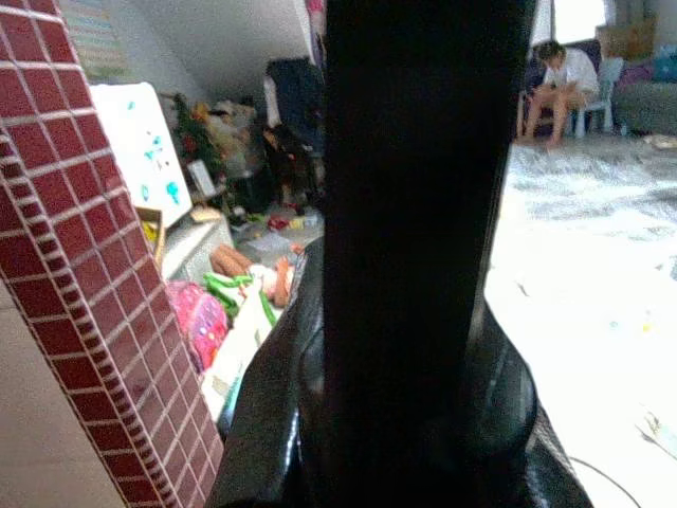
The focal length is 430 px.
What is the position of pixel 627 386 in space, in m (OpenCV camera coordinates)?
(0.722, 0.339, 1.073)

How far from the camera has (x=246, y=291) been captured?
3.693ft

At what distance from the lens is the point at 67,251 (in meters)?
0.476

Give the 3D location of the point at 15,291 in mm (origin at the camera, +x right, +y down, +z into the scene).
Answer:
(-358, 43, 468)

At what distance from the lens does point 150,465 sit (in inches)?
22.42

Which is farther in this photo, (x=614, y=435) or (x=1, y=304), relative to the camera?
(x=614, y=435)

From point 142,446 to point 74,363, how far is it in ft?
0.471

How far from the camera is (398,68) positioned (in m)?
0.047

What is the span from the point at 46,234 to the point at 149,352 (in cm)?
22.2

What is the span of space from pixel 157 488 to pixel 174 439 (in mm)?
64

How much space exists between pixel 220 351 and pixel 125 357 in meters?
0.386

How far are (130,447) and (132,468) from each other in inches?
1.58

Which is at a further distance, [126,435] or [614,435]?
[614,435]

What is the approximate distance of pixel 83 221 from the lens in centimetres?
50.7

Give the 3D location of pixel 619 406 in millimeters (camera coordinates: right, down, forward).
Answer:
(674, 375, 1031)

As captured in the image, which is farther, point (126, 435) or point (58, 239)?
point (126, 435)

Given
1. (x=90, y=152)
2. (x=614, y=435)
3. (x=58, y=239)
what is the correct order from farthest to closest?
(x=614, y=435)
(x=90, y=152)
(x=58, y=239)

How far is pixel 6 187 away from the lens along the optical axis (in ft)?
1.374

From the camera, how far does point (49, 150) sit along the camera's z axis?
1.534 ft

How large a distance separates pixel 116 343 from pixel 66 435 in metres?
0.152

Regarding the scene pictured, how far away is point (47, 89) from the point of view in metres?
0.476

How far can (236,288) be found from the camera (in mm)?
1120

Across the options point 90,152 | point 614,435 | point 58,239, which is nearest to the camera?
point 58,239
